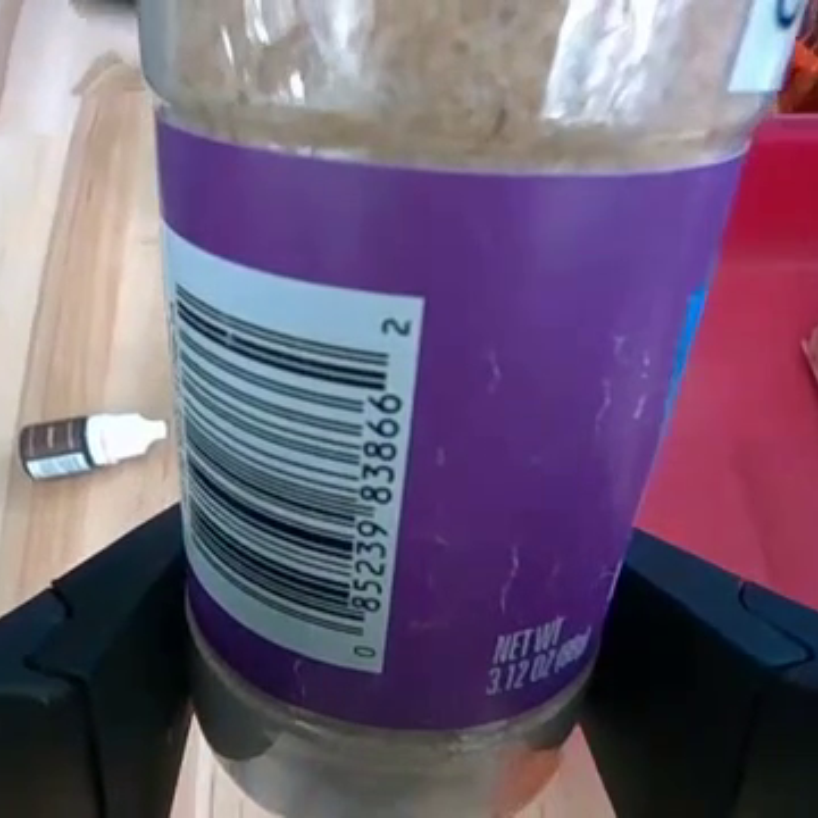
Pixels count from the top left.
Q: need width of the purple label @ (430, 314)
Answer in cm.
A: 4.1 cm
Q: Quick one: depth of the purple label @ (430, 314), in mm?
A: 50 mm
